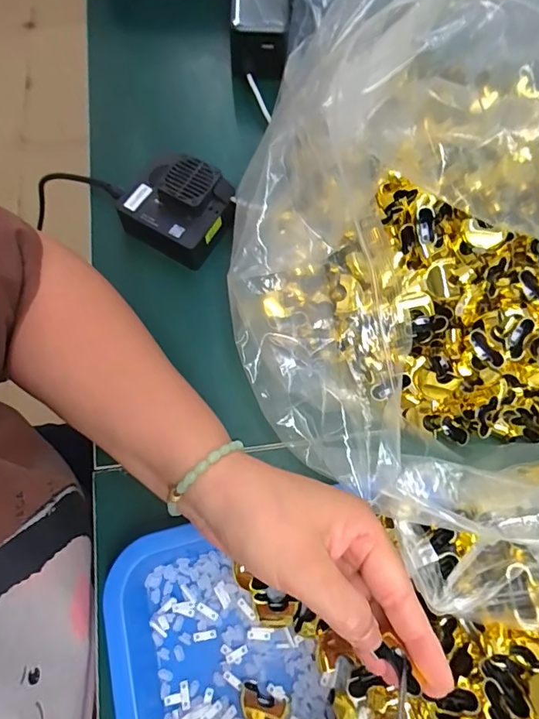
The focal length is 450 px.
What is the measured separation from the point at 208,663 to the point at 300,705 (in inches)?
2.36

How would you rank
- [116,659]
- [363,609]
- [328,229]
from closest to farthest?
[363,609] < [116,659] < [328,229]

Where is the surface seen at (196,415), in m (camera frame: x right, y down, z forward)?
(-0.043, 0.033, 0.260)

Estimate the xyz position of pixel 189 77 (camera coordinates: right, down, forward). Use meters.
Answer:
(-0.083, -0.286, 0.454)

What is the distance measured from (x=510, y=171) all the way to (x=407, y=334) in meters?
0.16

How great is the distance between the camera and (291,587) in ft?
0.71

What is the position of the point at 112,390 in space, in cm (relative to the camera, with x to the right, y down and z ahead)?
(-9.4, 1.9, 26.3)

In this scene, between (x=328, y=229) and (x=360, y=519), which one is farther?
(x=328, y=229)

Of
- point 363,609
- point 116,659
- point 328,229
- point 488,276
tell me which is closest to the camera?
point 363,609

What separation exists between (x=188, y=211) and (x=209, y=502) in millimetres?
224

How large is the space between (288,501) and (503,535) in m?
0.12

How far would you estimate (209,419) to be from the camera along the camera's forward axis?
0.864 feet

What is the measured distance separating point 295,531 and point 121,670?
15.7 cm

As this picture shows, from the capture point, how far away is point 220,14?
46.2cm

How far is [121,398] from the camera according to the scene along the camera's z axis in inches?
10.22

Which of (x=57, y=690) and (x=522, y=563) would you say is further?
(x=522, y=563)

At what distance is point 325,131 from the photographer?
0.27 m

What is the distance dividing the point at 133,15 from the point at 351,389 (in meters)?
0.46

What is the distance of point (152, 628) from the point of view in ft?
0.94

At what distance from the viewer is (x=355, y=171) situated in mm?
322

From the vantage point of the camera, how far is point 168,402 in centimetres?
25.9

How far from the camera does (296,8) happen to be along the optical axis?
431 millimetres

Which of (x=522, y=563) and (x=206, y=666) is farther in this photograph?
(x=206, y=666)
